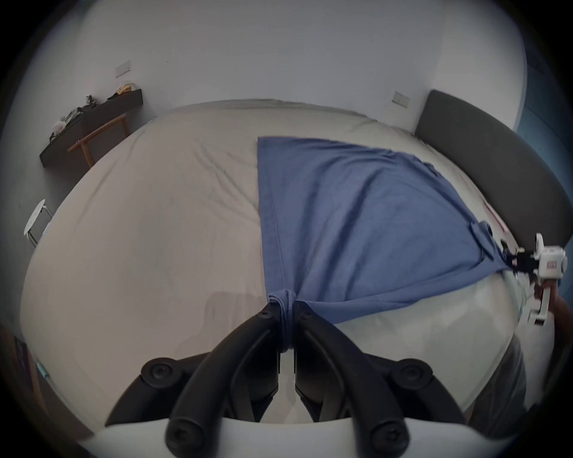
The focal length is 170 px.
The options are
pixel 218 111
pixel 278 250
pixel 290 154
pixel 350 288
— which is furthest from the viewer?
pixel 218 111

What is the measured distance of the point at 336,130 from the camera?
0.585 metres

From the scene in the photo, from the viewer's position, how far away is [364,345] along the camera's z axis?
140 millimetres

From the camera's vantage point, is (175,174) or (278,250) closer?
(278,250)

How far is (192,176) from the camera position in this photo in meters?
0.299

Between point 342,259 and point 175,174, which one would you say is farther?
point 175,174

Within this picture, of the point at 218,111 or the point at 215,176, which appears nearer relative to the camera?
the point at 215,176

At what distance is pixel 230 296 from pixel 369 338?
158mm

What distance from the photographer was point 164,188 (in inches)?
10.60

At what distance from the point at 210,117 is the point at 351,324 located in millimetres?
850

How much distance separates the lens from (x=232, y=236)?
21.8cm

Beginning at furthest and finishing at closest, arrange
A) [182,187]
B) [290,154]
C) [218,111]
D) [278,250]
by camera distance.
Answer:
[218,111], [290,154], [182,187], [278,250]

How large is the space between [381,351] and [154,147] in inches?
27.97

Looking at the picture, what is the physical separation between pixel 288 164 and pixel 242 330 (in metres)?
0.315

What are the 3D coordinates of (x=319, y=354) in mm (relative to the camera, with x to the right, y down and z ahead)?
(14, 54, 60)

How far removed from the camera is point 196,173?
30.6 cm

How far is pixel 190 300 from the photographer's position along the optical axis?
156mm

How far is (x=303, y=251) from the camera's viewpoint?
0.658ft

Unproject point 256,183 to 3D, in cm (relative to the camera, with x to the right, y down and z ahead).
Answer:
(-5.4, -8.3, 29.7)

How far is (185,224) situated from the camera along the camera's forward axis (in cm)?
22.1

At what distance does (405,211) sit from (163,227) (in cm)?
39.9

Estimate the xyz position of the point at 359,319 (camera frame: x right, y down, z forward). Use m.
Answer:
(0.081, 0.100, 0.160)

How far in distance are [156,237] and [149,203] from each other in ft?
0.309
